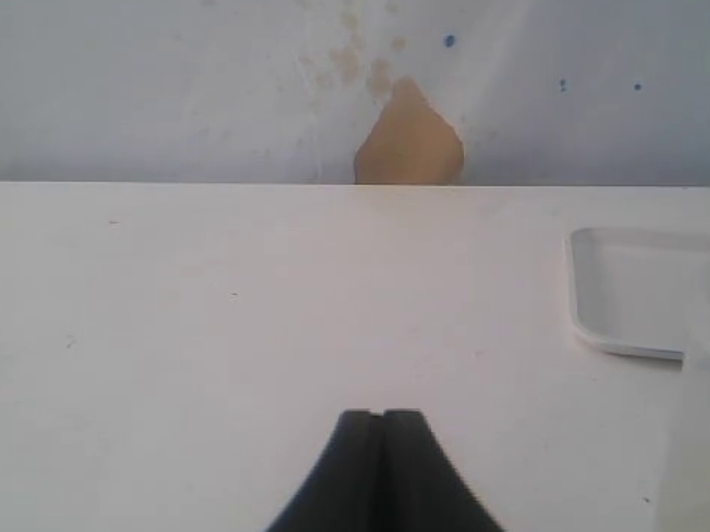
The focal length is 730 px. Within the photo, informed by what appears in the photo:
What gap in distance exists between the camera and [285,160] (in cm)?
70.2

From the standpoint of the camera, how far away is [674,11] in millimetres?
599

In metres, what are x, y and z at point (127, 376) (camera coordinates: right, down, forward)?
(-0.134, 0.065, 0.438)

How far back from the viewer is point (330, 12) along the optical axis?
616mm

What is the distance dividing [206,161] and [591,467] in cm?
47.1

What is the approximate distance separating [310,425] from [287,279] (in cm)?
15.8

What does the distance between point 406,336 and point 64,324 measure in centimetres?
22.3

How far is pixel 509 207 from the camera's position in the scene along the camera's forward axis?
0.63 metres

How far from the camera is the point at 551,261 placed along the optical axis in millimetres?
545

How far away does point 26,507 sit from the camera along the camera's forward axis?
35.7cm

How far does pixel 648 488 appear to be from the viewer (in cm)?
36.0

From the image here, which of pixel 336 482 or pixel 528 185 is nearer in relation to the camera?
pixel 336 482

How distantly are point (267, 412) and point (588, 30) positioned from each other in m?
0.42

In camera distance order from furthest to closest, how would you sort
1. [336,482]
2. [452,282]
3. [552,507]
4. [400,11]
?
[400,11] > [452,282] > [552,507] > [336,482]

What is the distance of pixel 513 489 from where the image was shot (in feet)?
1.17

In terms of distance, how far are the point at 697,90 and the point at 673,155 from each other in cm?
6.7

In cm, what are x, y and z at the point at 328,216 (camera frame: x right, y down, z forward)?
(-2.2, -4.2, 62.2)

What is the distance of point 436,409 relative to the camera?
0.39 metres

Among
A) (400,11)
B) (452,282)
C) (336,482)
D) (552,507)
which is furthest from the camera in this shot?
(400,11)

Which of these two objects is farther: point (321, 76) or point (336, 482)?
point (321, 76)

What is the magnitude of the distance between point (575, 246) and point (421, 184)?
0.609 ft

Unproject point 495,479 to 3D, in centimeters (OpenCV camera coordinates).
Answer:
(7.0, 10.5, 36.4)
